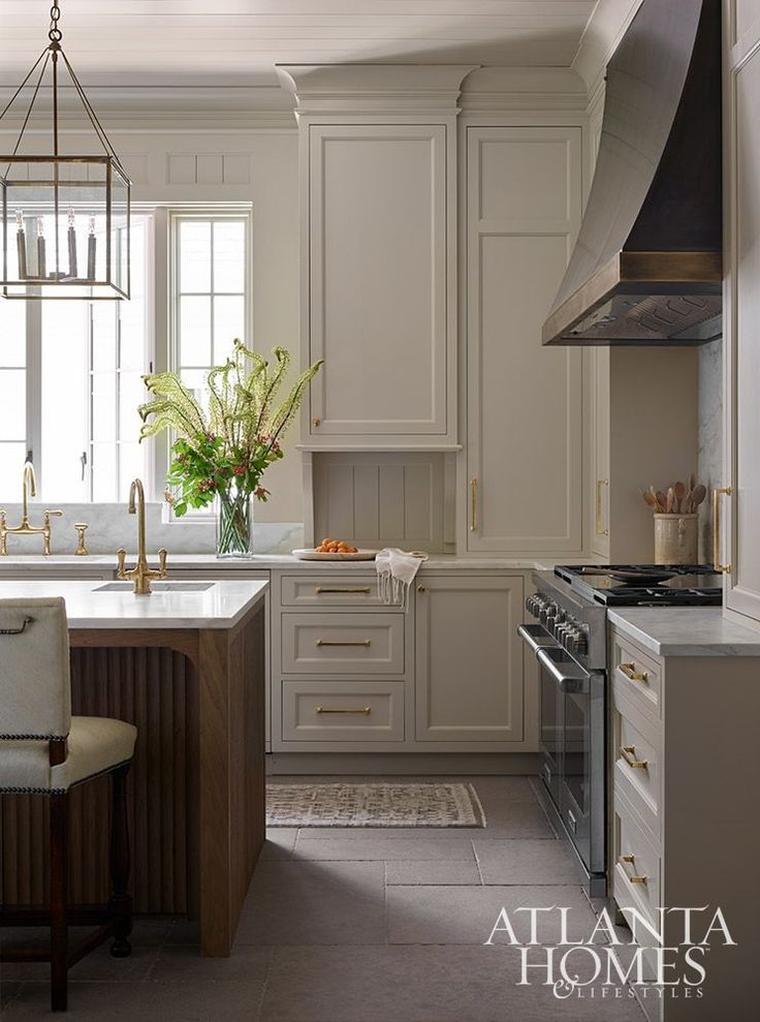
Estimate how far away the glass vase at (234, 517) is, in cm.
462.5
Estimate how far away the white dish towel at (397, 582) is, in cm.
444.1
